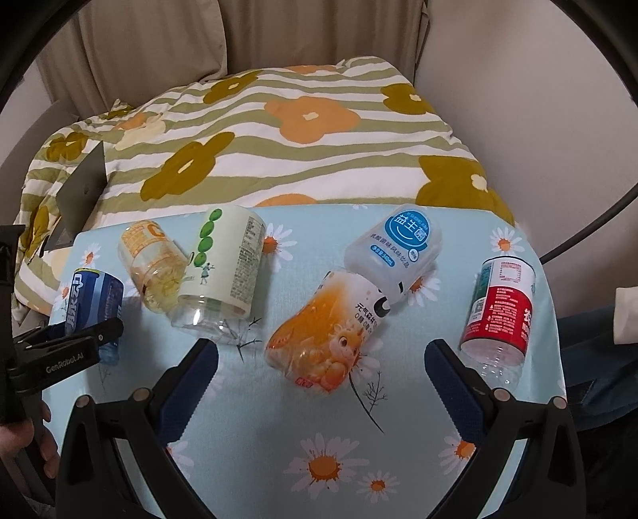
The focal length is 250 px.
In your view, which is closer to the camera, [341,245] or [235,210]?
[235,210]

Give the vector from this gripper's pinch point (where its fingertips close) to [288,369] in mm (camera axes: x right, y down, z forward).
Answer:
(-21, 25, 18)

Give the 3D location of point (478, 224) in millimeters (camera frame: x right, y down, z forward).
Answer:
(205, -62, 264)

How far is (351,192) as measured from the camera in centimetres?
41.1

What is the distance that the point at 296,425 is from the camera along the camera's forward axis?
175mm

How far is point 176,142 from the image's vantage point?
63.9cm

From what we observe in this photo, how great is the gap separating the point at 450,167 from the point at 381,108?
0.427 m

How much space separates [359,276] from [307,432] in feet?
0.446

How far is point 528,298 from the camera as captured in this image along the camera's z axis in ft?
0.519

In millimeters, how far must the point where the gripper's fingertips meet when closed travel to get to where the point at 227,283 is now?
83

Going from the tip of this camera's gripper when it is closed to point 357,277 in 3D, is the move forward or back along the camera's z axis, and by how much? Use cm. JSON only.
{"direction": "forward", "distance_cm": 3.9}

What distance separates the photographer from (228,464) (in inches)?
6.07

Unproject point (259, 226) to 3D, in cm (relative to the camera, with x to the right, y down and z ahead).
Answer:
(-5.2, -4.0, 20.5)

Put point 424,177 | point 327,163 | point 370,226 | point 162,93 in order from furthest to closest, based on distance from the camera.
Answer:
point 162,93, point 327,163, point 424,177, point 370,226

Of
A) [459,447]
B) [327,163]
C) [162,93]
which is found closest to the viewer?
[459,447]

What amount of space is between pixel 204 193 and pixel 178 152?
29.5 cm

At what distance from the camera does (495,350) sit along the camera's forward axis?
0.499ft

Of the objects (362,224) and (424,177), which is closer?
(362,224)

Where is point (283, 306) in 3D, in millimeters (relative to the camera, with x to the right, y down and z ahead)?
(-33, 31, 219)

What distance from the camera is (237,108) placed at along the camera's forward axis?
63.0cm

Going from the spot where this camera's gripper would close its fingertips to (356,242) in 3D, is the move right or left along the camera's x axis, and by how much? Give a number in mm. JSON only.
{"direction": "right", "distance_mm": 28}

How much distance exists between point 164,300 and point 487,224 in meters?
0.379

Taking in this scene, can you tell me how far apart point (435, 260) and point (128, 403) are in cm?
27.1

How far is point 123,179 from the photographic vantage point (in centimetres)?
57.7

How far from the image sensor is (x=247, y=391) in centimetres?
18.6

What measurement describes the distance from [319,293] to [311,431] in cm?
11.7

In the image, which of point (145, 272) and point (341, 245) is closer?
point (145, 272)
